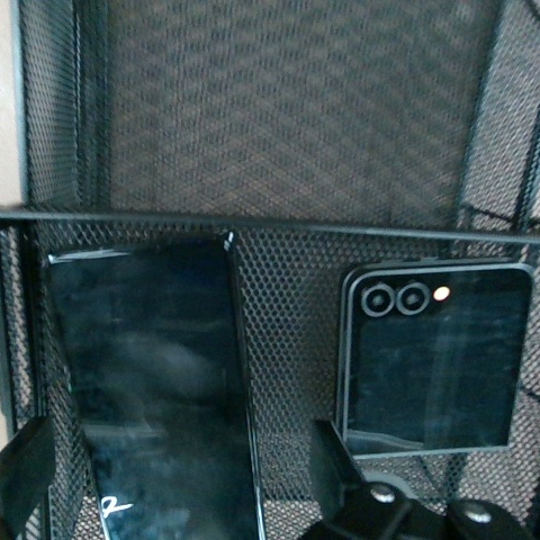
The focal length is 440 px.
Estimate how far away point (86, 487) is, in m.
0.23
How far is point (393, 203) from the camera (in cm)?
29.6
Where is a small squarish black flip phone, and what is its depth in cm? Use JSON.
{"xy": [434, 365], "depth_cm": 17.8}
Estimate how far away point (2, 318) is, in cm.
16.2
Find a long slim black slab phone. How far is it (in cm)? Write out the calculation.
Location: (156, 383)
Endpoints: (77, 406), (244, 387)
Size in pixels = √((244 − 77)² + (406 − 387)²) = 168 px
Physical size ≈ 6.8 cm
Depth = focal length × physical size ÷ size in pixels = 440 × 6.8 ÷ 168 = 17.8 cm
